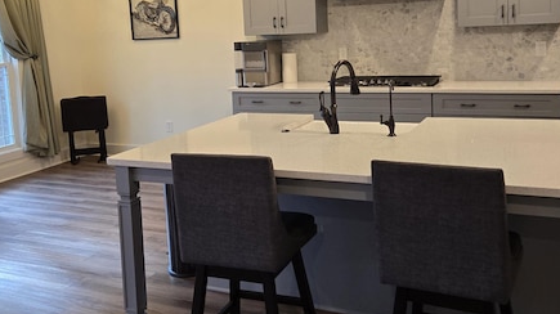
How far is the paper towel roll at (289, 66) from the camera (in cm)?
532.4
